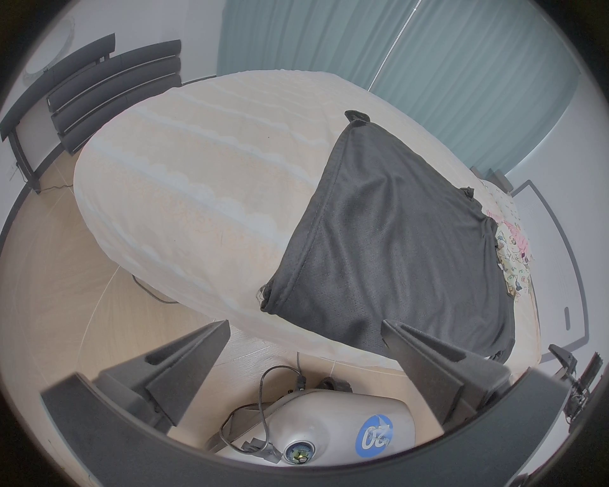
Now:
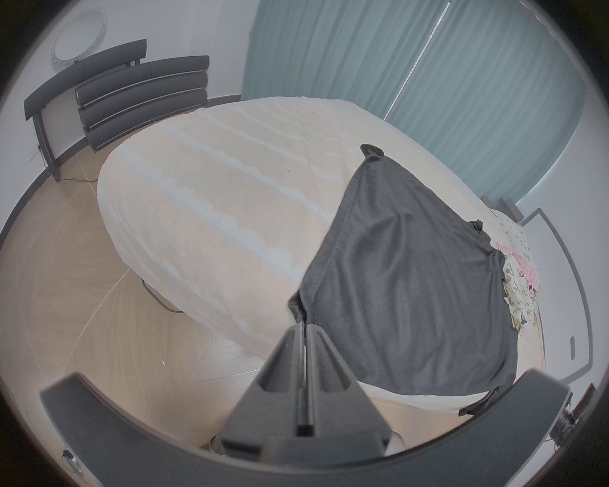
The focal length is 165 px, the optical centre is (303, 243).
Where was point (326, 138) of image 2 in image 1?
[307, 105]
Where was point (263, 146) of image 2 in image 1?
[240, 115]
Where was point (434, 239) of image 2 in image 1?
[426, 202]
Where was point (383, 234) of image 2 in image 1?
[373, 196]
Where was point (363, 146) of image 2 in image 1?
[347, 113]
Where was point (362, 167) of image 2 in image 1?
[347, 131]
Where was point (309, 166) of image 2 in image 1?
[290, 132]
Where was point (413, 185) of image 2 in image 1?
[401, 150]
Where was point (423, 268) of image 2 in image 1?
[417, 230]
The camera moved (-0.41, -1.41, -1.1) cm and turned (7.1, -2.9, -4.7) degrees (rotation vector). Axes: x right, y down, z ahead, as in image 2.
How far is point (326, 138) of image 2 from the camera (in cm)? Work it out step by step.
In image 1: (307, 105)
Lens distortion: too large to triangulate
Depth by eye ≈ 30.9 cm
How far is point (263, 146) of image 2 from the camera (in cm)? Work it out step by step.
In image 1: (240, 115)
Lens distortion: too large to triangulate
Depth by eye ≈ 22.4 cm
